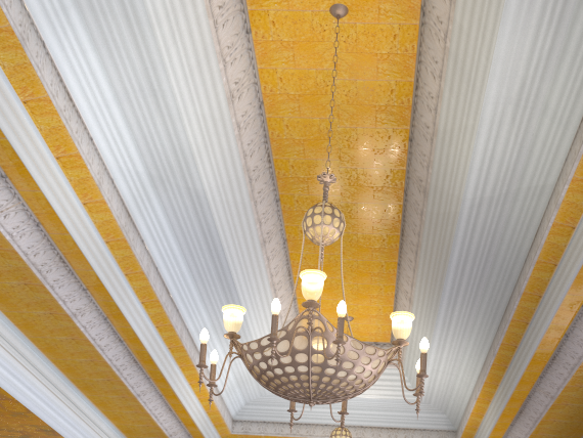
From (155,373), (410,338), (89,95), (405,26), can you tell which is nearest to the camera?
(89,95)

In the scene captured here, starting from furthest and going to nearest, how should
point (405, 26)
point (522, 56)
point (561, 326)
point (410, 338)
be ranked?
1. point (410, 338)
2. point (561, 326)
3. point (405, 26)
4. point (522, 56)

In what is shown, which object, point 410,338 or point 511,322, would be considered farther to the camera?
point 410,338

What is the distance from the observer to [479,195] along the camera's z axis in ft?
18.0

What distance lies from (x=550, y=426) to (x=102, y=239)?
4.04 m

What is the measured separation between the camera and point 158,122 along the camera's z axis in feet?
16.8

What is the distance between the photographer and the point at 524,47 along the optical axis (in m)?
4.39

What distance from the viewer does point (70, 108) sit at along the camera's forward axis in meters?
4.65

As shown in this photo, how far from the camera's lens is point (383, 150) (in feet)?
19.9

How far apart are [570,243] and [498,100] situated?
944 mm

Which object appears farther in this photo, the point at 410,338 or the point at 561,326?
the point at 410,338

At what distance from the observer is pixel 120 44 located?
459 centimetres

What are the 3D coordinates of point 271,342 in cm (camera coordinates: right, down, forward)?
(-9, 52, 390)

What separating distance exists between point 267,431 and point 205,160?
182 inches

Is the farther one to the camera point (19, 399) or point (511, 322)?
point (511, 322)

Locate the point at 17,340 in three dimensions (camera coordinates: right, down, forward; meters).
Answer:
(-1.92, 0.82, 6.25)

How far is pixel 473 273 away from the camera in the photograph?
6343 mm

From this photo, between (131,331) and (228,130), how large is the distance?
1.63m

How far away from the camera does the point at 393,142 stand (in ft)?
19.6

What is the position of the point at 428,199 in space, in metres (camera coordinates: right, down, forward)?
(0.89, -0.12, 6.07)

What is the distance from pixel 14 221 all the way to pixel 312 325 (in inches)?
74.9

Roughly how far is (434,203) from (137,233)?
6.27 ft

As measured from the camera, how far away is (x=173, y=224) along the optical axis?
6021mm
